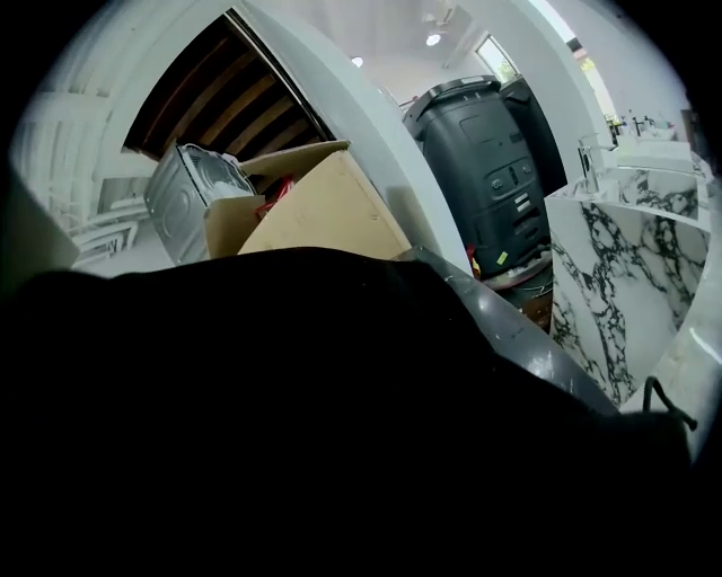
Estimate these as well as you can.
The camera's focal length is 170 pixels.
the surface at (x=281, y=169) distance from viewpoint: 15.8 inches
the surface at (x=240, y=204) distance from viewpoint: 22.1 inches
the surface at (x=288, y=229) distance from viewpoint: 15.3 inches
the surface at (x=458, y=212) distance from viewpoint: 28.0 inches
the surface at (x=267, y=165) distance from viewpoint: 12.8 inches
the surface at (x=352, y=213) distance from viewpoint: 14.9 inches
